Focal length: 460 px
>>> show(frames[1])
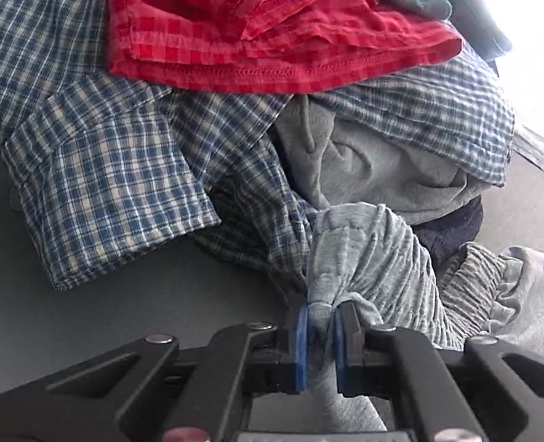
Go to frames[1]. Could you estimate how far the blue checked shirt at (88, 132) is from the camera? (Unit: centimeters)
23.7
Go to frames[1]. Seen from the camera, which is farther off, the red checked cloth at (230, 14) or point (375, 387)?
red checked cloth at (230, 14)
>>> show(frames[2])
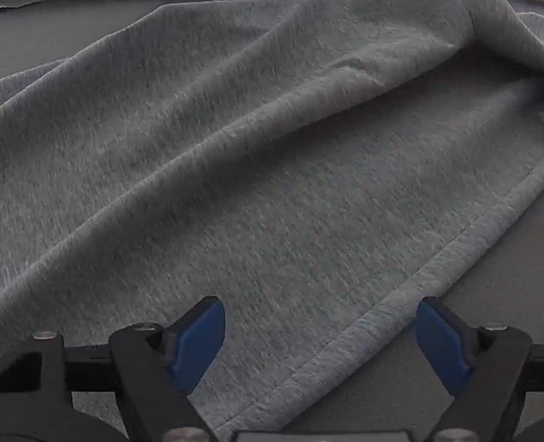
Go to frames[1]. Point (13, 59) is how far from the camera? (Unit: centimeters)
23.4
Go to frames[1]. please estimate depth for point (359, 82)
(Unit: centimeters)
31.3
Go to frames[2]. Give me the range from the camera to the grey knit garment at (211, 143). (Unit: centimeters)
19.9
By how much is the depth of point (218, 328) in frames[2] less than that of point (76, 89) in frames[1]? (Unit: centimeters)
10.5
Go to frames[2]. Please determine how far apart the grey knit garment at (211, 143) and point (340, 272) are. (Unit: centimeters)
7.9
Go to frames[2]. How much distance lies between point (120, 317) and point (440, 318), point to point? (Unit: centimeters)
12.5
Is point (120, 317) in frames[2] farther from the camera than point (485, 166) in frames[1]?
No
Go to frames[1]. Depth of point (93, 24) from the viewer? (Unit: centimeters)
23.3
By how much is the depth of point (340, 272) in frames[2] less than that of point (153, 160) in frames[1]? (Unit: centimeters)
6.3
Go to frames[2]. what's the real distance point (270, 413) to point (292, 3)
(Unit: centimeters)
24.8
